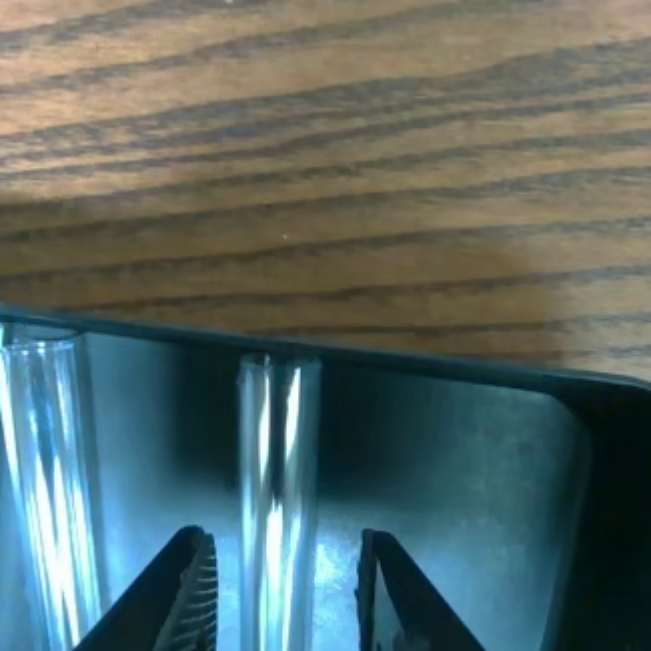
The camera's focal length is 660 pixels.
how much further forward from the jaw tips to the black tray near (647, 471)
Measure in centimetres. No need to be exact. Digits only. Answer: 3
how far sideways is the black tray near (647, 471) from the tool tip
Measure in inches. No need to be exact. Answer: right by 3
